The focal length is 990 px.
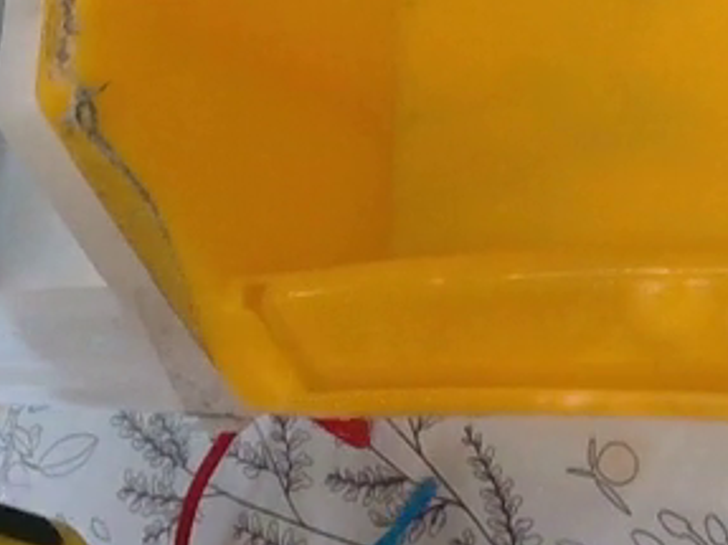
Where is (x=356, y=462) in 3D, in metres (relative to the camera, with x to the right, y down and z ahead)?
(-0.002, 0.036, 0.189)

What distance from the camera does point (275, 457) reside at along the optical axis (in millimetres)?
200

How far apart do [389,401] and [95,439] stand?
10.5 centimetres

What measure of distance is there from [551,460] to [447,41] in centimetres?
7.9

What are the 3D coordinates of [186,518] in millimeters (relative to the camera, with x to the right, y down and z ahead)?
(-38, 52, 209)

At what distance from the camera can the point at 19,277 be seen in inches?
9.69

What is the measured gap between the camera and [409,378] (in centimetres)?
14.5

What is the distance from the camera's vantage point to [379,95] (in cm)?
18.5

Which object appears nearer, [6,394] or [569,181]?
[569,181]

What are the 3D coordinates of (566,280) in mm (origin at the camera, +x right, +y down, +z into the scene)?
(25, 1, 124)

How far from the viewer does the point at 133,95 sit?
0.133 meters

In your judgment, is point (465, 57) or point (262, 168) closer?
point (262, 168)

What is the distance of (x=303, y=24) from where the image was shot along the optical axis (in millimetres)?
165

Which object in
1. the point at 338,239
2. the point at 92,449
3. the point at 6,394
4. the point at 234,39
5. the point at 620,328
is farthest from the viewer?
the point at 92,449

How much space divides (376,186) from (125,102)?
62 millimetres

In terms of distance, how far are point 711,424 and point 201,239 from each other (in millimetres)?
84

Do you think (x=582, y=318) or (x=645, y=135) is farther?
(x=645, y=135)

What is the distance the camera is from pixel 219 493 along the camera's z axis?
20.6cm

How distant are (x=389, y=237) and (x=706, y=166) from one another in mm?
58

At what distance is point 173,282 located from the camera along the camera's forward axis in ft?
0.481

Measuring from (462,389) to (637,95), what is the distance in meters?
0.061

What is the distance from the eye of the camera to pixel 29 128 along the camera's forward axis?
5.34 inches

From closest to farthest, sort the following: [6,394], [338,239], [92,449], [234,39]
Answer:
[234,39] < [338,239] < [6,394] < [92,449]
